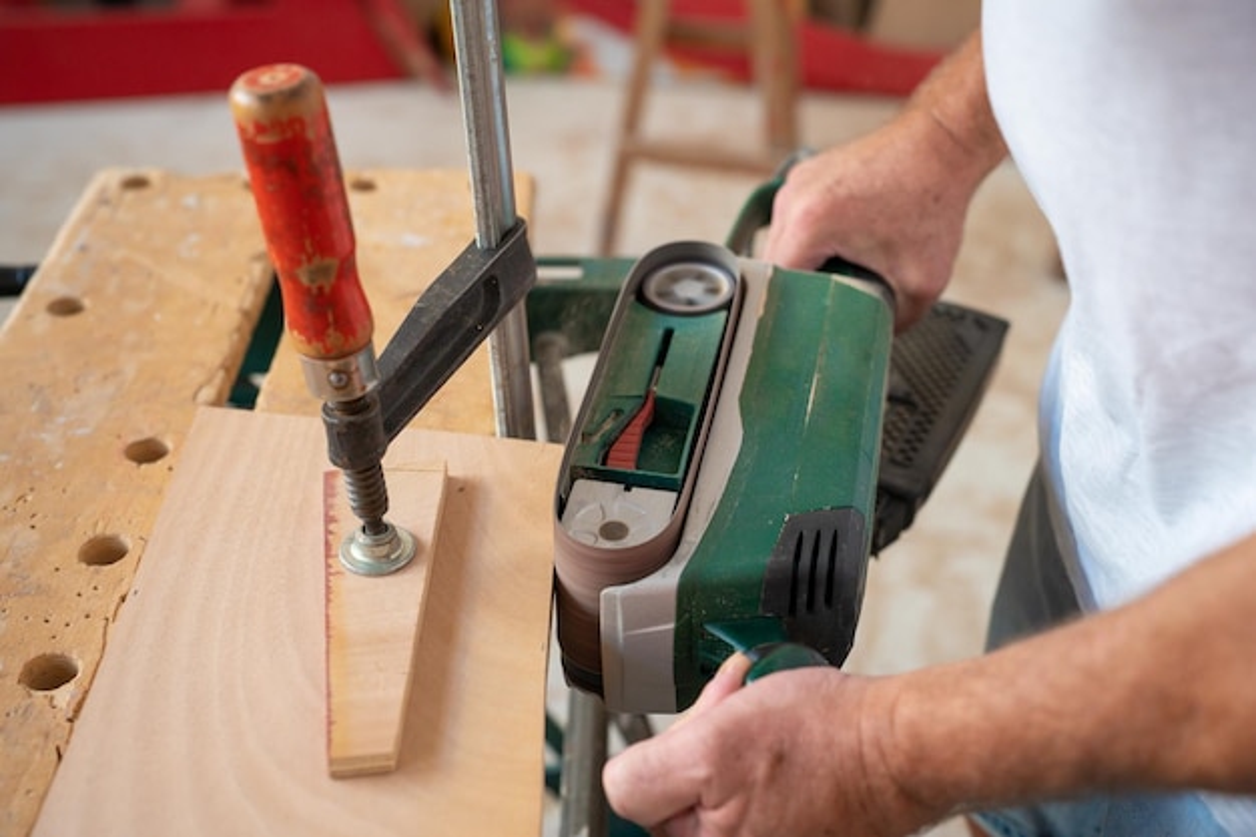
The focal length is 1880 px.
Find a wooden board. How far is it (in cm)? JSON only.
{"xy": [376, 621], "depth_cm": 93.6}
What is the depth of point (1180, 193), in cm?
93.1
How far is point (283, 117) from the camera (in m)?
0.772
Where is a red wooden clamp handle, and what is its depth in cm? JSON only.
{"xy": [303, 207], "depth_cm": 79.5}
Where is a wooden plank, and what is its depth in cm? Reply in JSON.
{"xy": [261, 655], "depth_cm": 93.2}
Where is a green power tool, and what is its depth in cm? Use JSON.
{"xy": [731, 470], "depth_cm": 98.2}
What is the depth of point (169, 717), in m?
0.907
